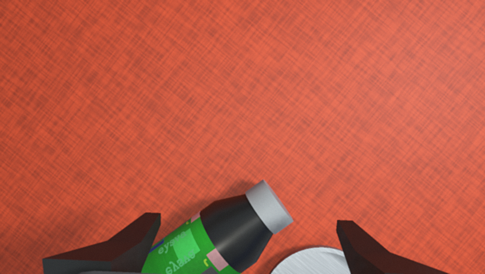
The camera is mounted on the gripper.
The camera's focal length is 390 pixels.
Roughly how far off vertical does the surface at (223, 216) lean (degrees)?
44 deg
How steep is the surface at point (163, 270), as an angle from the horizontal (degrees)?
27 deg
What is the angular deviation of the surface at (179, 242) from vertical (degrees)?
42 deg
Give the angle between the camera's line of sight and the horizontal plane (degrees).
87 deg
